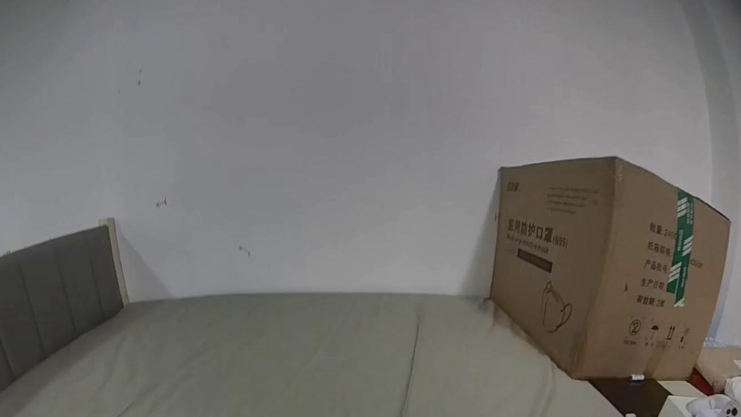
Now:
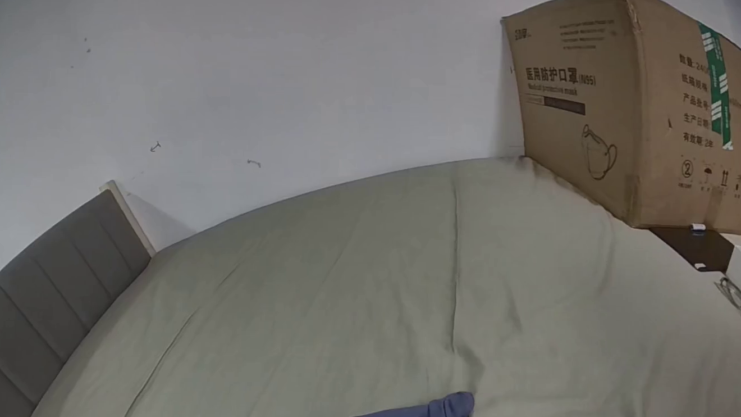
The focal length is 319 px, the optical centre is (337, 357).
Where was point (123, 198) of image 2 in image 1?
[116, 238]
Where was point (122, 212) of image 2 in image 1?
[111, 252]
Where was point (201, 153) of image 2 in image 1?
[201, 224]
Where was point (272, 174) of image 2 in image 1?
[258, 266]
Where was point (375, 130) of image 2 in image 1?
[361, 250]
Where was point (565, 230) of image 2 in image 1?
[509, 379]
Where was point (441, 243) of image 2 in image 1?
[396, 377]
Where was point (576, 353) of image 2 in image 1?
out of view
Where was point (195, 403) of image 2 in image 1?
out of view
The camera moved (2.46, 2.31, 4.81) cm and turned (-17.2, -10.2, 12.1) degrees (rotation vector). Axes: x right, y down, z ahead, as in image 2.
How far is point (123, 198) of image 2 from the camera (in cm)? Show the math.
Match in image 1: (116, 238)
Lens distortion: too large to triangulate
Depth by eye ≈ 101.2 cm
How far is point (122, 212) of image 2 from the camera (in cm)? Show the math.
Match in image 1: (111, 252)
Lens distortion: too large to triangulate
Depth by eye ≈ 100.8 cm
